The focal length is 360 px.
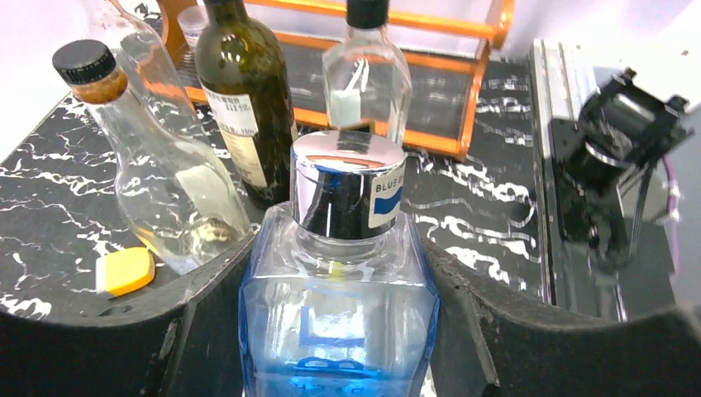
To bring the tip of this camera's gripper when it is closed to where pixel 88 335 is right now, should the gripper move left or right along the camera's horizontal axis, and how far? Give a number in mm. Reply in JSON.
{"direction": "left", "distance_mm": 36}

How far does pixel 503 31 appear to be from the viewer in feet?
1.161

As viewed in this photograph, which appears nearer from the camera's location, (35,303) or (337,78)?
(337,78)

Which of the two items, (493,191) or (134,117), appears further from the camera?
(493,191)

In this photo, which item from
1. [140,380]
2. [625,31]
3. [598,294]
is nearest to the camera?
[140,380]

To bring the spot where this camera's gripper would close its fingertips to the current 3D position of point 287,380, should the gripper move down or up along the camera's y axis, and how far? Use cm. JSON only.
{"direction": "down", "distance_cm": 3.6}

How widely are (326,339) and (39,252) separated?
45.9 centimetres

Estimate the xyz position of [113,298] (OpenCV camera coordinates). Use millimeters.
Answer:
(-244, 102, 375)

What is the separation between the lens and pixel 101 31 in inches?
11.52

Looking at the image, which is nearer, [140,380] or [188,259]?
[140,380]

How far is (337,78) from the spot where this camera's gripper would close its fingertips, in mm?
160

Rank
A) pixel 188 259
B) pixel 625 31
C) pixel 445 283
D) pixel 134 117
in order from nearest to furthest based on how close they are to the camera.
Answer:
pixel 445 283
pixel 134 117
pixel 188 259
pixel 625 31

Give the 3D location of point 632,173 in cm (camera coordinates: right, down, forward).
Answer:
(33.2, -3.3, 40.6)

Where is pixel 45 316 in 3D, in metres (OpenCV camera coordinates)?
(-0.310, 0.119, 0.366)

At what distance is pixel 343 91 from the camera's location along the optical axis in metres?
0.267

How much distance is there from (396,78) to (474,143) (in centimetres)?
26.6

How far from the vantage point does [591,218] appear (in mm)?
412

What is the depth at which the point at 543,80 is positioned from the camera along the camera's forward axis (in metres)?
0.561

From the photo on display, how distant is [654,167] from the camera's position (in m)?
0.362

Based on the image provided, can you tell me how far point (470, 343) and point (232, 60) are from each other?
0.260 m

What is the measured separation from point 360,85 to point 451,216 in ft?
0.738

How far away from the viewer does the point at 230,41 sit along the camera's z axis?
0.883ft

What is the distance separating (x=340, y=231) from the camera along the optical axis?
10.6 centimetres

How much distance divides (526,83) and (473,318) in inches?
22.54

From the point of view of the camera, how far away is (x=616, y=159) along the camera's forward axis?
0.382m

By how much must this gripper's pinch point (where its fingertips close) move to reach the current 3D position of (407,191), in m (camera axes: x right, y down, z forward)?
(0.081, -0.031, 0.299)

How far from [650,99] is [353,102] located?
0.273m
